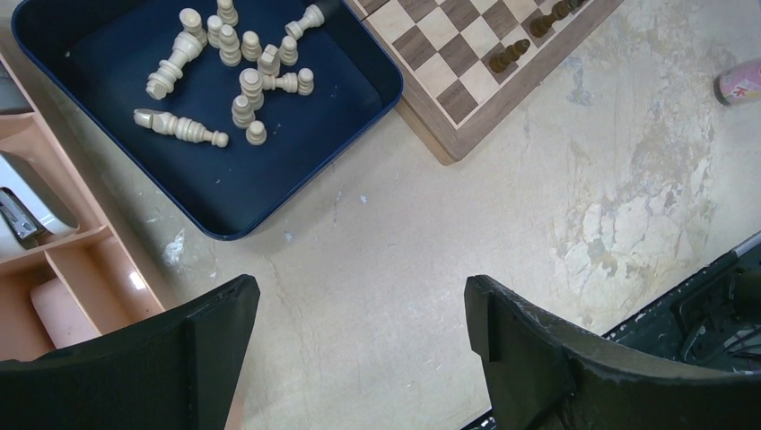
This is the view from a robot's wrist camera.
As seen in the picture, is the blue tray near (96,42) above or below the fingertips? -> Above.
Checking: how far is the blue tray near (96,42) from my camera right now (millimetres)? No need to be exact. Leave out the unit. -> 279
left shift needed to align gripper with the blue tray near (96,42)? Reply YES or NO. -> YES.
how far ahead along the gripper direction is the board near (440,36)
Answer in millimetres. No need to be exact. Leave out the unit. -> 267
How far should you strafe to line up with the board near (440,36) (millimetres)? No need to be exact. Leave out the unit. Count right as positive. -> 56
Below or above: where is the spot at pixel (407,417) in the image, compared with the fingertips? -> Below.
